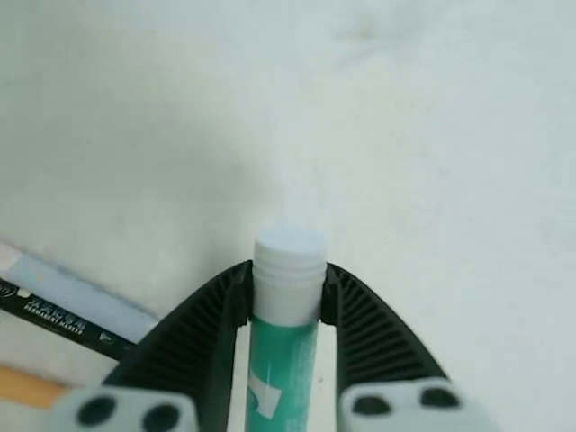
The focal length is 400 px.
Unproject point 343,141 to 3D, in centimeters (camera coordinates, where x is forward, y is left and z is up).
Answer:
(17.5, -2.0, 3.2)

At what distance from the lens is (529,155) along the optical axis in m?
0.180

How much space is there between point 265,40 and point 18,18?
0.315 ft

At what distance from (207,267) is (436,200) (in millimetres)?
108

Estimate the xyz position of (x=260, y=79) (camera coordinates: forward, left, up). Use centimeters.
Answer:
(16.7, 1.5, 5.6)

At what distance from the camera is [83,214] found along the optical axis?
176 millimetres

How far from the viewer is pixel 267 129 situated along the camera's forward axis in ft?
0.563

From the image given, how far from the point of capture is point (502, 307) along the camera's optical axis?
19.8cm

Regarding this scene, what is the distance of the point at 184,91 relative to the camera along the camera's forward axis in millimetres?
166

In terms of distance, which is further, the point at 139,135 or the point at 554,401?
the point at 554,401

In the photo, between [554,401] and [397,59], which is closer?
[397,59]

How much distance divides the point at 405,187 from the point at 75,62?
14.6 centimetres

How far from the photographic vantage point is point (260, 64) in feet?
0.543

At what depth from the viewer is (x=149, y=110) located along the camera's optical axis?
16.8cm

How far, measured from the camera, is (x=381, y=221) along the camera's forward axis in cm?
18.4

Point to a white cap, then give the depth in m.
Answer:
(289, 256), 0.121 m

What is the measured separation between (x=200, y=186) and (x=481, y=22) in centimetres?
13.5
